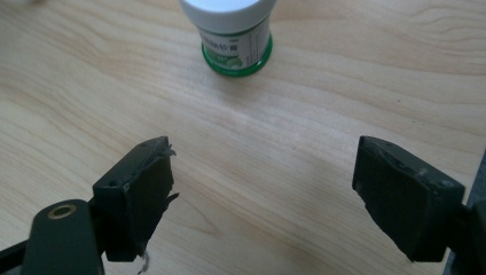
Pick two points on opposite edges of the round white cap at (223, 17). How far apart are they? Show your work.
Real size ≈ 2.9 cm
Edges: (188, 17), (266, 17)
Size in pixels = 266 − 188 = 78 px
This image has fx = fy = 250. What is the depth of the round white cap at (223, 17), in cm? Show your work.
Distance from the camera = focal length × real size / size in pixels = 250 × 2.9 / 78 = 9.3 cm
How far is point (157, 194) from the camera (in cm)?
8.1
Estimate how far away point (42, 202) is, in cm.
13.2
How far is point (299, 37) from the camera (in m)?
0.139
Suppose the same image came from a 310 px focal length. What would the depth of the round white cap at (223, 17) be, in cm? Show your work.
Distance from the camera = focal length × real size / size in pixels = 310 × 2.9 / 78 = 11.5 cm
